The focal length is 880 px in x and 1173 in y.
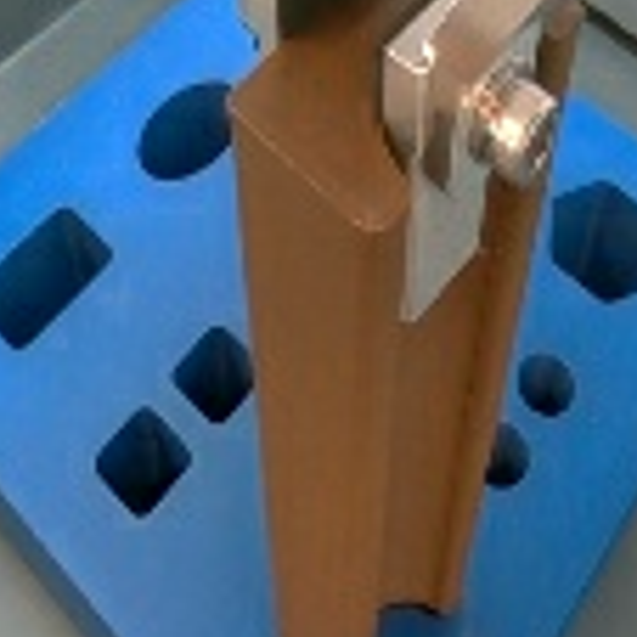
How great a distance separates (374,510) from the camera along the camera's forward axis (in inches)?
6.16

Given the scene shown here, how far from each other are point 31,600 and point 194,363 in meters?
0.09

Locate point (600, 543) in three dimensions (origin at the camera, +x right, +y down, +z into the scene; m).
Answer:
(0.084, 0.050, 0.257)

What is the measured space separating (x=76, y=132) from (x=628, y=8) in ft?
0.87

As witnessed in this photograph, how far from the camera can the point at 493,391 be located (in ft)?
0.58

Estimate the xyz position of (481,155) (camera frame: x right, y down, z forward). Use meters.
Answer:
(0.021, -0.015, 0.113)

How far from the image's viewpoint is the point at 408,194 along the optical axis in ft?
0.38

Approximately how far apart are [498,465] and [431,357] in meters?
0.14

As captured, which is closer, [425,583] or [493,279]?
[493,279]

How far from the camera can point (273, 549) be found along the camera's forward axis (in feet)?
0.62

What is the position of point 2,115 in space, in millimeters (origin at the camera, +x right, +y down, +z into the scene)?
(-146, -70, 412)

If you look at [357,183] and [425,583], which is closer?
[357,183]

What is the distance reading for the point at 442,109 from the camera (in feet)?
0.37

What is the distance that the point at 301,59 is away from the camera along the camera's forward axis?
126mm

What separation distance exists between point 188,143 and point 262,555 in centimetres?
15.6

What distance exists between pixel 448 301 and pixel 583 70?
0.31 m

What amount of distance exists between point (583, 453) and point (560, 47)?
0.535 feet

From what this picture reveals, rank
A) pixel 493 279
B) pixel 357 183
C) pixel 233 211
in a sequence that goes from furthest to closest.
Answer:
1. pixel 233 211
2. pixel 493 279
3. pixel 357 183

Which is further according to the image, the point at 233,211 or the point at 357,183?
the point at 233,211

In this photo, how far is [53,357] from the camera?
0.29 m

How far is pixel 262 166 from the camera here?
0.12 metres

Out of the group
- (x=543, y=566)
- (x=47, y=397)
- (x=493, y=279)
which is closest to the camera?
(x=493, y=279)

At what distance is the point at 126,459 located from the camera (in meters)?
0.29
